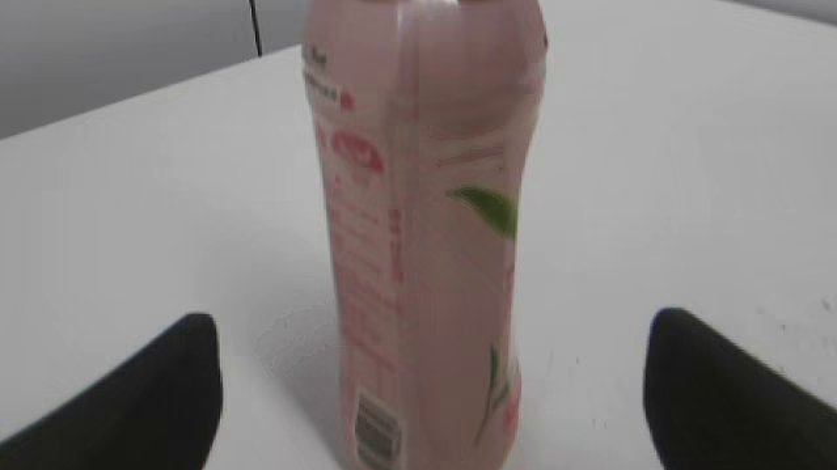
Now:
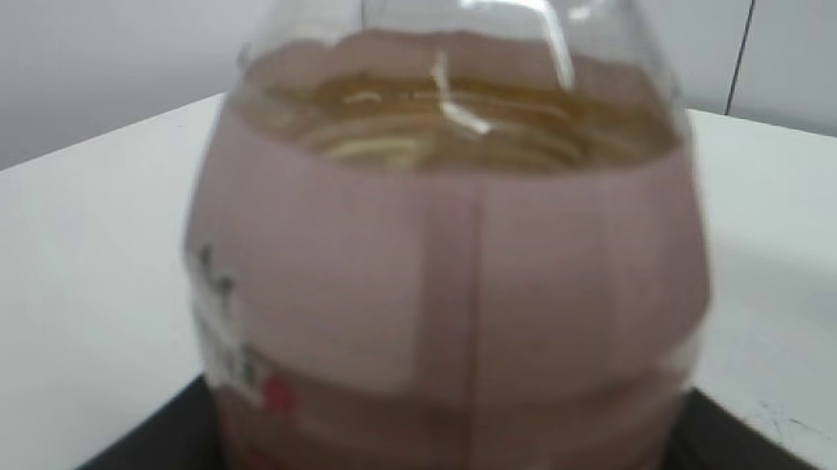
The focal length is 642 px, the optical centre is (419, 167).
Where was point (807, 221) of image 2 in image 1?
out of view
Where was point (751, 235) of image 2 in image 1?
out of view
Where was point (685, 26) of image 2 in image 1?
out of view
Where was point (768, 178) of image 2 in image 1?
out of view
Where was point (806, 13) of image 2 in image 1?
out of view
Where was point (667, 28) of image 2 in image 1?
out of view
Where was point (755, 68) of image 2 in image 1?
out of view
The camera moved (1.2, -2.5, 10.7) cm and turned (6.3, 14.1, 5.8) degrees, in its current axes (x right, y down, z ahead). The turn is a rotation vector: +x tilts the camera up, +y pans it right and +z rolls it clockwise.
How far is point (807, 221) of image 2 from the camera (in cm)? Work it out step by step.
Same point in image 1: out of view, so can't triangulate
Depth ≈ 36.4 cm
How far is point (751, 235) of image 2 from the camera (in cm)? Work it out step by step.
Same point in image 1: out of view, so can't triangulate
Depth ≈ 35.1 cm
